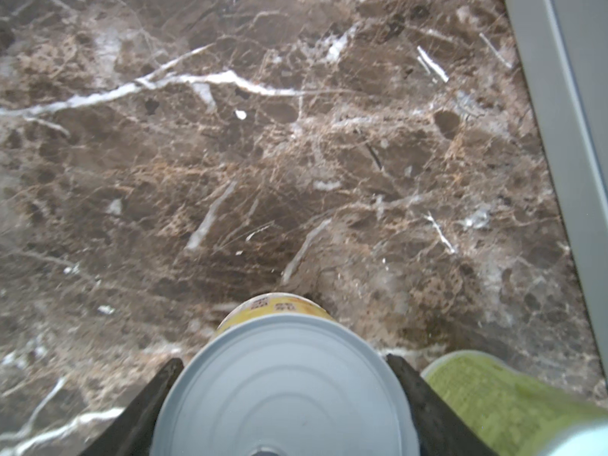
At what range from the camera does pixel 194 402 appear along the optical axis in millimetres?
62

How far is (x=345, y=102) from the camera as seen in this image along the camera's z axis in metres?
0.152

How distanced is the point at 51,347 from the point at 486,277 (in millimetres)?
236

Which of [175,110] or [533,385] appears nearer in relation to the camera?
[533,385]

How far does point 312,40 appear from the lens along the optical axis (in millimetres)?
152

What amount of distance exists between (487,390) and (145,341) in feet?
0.527

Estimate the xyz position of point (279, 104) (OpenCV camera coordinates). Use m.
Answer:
(-0.015, -0.066, 0.146)

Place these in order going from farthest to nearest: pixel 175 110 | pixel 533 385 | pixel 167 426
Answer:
1. pixel 175 110
2. pixel 533 385
3. pixel 167 426

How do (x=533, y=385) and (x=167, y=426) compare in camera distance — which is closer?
(x=167, y=426)

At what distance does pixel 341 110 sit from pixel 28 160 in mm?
174

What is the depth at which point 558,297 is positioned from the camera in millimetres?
158

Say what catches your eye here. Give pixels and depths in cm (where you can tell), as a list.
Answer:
- short yellow-labelled can (284, 394)
- green-labelled can (483, 394): 11.5 cm

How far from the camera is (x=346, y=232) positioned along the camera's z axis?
145 millimetres

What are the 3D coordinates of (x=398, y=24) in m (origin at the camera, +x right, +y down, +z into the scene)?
(0.057, -0.116, 0.160)

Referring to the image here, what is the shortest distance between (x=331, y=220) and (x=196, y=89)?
4.06 inches

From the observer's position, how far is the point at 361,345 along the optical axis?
7.0 cm

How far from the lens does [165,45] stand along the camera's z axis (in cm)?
14.0

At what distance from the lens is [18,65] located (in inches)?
5.06
